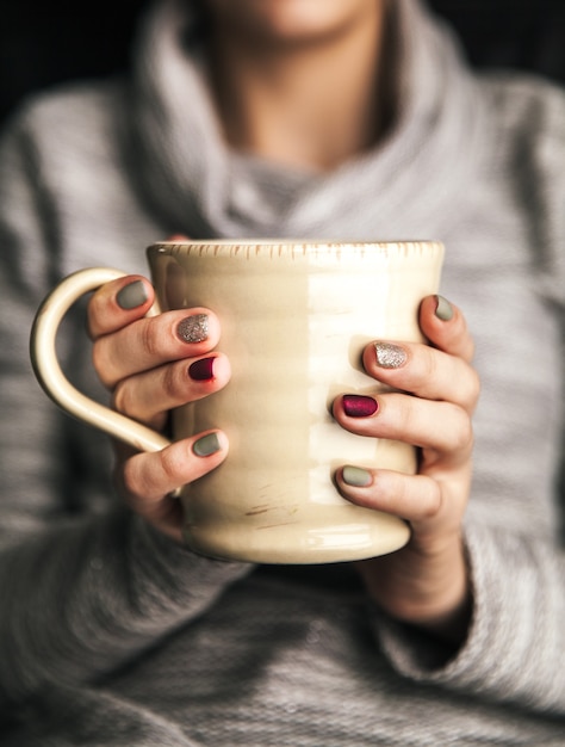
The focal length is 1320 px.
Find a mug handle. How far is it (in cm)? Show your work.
Pixel: (56, 375)
Opposite edges: (54, 289), (137, 449)
Size in pixels = √((137 - 54)² + (449 - 289)²) = 180 px
Actual size ≈ 6.4 cm
Depth = focal length × actual size / size in pixels = 1320 × 6.4 / 180 = 46.9 cm
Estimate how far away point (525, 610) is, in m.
0.600
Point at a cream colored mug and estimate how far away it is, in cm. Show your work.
Pixel: (274, 387)
Opposite edges: (256, 240), (289, 562)
Size in pixels = √((289 - 256)² + (562 - 240)²) = 324 px
Actual size ≈ 11.3 cm
Depth = focal length × actual size / size in pixels = 1320 × 11.3 / 324 = 46.0 cm
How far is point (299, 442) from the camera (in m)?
0.460
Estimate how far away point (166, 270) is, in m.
0.470
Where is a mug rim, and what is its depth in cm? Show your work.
Pixel: (297, 246)
Opposite edges: (147, 248), (442, 248)
Size in pixels = 442 - 147 = 295 px
Actual size ≈ 10.0 cm
Depth = focal length × actual size / size in pixels = 1320 × 10.0 / 295 = 44.7 cm
